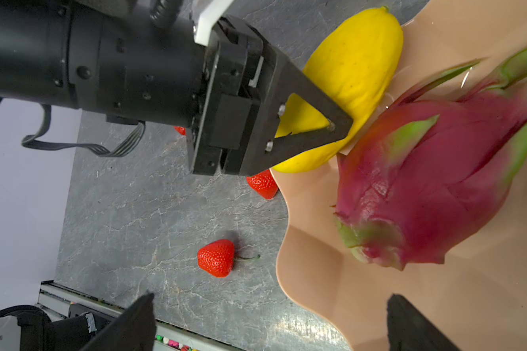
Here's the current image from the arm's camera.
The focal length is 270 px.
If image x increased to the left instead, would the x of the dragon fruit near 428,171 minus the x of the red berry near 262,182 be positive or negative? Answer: negative
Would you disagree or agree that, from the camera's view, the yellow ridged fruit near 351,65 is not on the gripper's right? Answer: disagree
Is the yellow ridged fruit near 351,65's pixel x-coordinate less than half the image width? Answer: no
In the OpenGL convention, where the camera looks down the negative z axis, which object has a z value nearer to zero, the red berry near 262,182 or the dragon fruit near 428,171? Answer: the dragon fruit
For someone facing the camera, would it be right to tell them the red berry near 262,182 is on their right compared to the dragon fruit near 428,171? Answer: yes
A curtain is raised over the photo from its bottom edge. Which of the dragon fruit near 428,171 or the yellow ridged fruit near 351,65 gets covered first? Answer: the dragon fruit
